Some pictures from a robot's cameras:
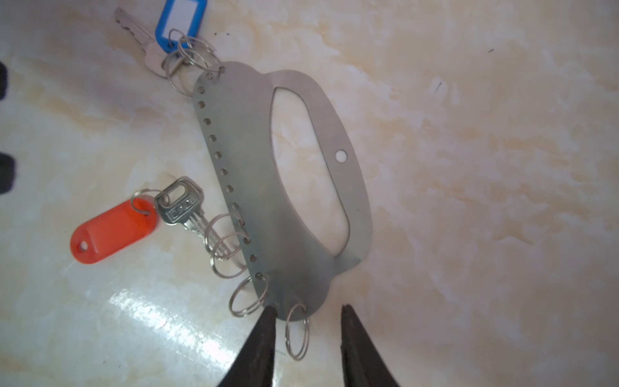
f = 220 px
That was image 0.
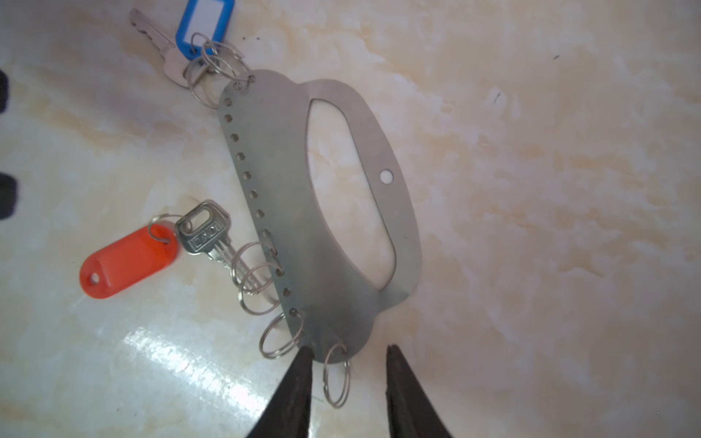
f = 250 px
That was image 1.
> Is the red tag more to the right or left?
left
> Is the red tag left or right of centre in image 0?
left
